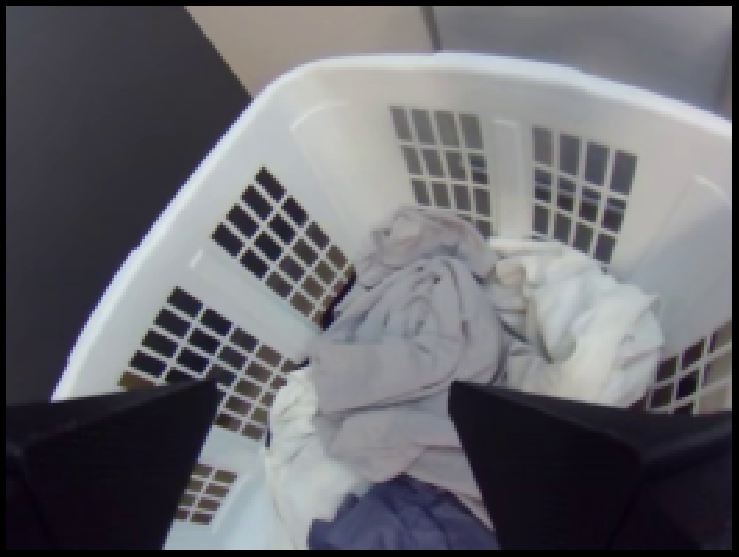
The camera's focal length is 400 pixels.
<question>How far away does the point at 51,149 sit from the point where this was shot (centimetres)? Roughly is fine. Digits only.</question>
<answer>55</answer>
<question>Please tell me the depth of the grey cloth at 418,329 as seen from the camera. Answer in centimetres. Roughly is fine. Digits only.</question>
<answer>35</answer>
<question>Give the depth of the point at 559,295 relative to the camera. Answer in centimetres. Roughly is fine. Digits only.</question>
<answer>28</answer>
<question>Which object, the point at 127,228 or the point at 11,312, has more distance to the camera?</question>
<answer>point at 127,228</answer>
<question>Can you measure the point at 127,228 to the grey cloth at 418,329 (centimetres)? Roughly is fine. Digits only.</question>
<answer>71</answer>
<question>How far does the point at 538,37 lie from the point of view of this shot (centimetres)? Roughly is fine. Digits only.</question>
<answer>41</answer>
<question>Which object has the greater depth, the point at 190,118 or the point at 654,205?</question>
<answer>point at 190,118</answer>
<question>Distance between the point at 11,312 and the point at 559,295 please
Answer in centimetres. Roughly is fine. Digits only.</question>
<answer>91</answer>
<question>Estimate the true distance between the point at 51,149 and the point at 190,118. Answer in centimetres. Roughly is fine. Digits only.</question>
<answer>34</answer>
